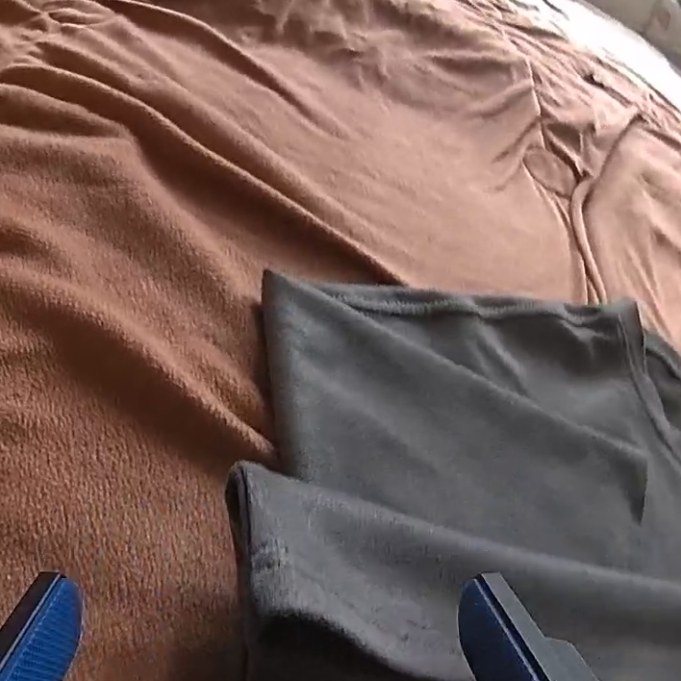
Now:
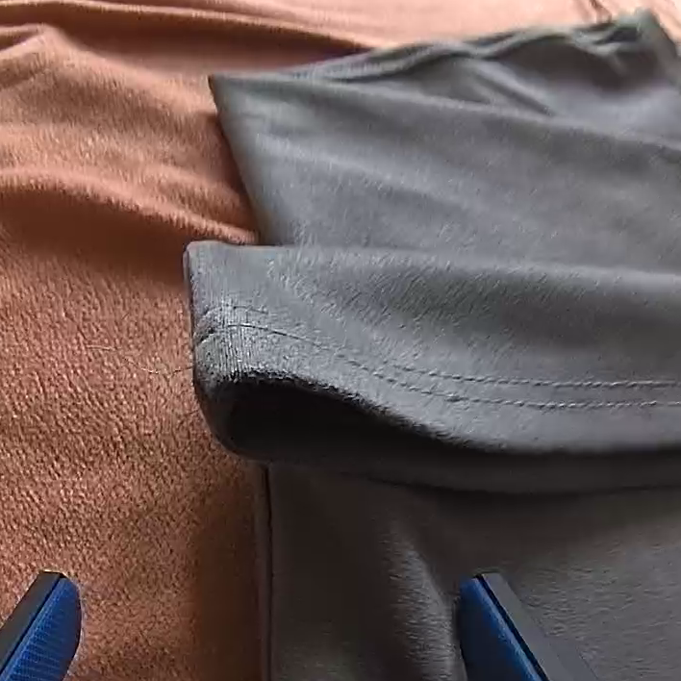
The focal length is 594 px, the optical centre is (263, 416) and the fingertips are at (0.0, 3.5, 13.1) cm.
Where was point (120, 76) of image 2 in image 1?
[185, 227]
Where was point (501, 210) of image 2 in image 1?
[462, 474]
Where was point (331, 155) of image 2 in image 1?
[347, 389]
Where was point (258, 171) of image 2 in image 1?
[288, 389]
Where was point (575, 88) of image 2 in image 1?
[549, 366]
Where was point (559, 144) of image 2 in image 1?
[521, 424]
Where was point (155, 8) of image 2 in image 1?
[229, 162]
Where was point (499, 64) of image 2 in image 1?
[495, 329]
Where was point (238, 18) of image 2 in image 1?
[297, 206]
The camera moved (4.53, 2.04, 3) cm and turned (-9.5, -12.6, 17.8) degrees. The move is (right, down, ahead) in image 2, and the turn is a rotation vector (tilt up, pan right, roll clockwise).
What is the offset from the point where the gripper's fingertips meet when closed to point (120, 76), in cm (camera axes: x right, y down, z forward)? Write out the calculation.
Same point in image 1: (185, 227)
Lens distortion: too large to triangulate
Estimated depth: about 19.9 cm
Right of the camera: about -5.6 cm
Down from the camera: about -13.3 cm
From the fingertips = (right, down, depth) - fingertips = (-5.6, -13.3, 19.9) - (0.0, 3.5, 13.1) = (-5.6, -16.8, 6.8) cm
Between the fingers? no
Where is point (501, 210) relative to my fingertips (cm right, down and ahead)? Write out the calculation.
Same point in image 1: (462, 474)
Lens distortion: too large to triangulate
Estimated depth: about 16.3 cm
Right of the camera: about 7.3 cm
Down from the camera: about -6.3 cm
From the fingertips = (right, down, depth) - fingertips = (7.3, -6.3, 16.3) - (0.0, 3.5, 13.1) = (7.3, -9.8, 3.2) cm
Between the fingers? no
